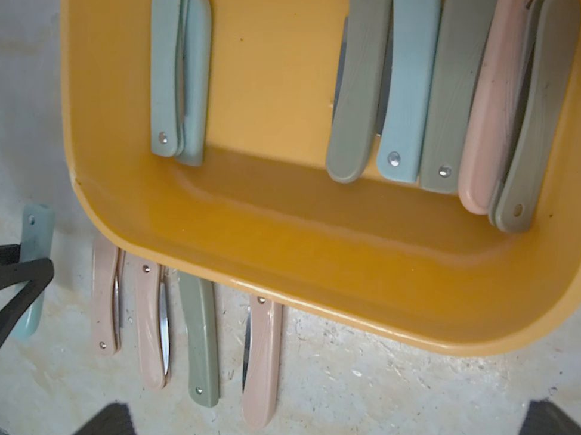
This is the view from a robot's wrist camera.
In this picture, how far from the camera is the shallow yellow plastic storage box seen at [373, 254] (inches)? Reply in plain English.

Looking through the camera, the shallow yellow plastic storage box is about 8.4 inches away.

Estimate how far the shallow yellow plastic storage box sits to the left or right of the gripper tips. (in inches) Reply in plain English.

The left/right gap between the gripper fingers and the shallow yellow plastic storage box measures 0.8 inches to the right.

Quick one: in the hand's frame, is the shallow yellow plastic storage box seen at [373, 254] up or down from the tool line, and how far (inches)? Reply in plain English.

The up/down offset of the shallow yellow plastic storage box seen at [373, 254] from the tool axis, in the gripper's own frame, is 1.7 inches down.

